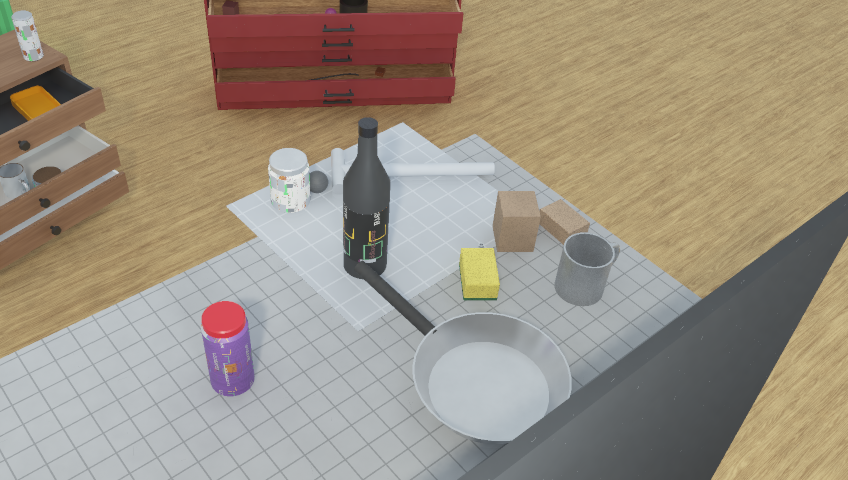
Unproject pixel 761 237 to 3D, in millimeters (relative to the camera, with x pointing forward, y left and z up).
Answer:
(2793, -1113, 8)

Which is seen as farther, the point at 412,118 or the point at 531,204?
the point at 412,118

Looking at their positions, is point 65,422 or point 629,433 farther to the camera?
point 65,422

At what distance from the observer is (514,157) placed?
3021 mm

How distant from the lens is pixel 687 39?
3.710 m

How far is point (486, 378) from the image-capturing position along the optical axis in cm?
131.5

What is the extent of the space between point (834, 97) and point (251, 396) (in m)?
3.018

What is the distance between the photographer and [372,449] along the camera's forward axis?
1215 millimetres

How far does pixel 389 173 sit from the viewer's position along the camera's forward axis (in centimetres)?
164.3

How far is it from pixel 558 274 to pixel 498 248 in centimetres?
12.8

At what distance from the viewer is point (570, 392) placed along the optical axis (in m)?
1.255

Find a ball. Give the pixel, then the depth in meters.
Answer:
(318, 181), 1.580 meters

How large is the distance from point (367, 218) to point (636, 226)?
1.639 m

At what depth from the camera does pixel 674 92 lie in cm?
339.5

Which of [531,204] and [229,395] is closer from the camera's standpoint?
[229,395]

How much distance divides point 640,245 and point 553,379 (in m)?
1.519

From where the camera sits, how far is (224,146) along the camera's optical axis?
9.714ft

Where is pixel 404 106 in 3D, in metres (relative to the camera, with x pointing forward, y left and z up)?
(3.205, 0.074, 0.505)

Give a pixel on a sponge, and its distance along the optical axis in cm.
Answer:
[479,274], 142.4 cm
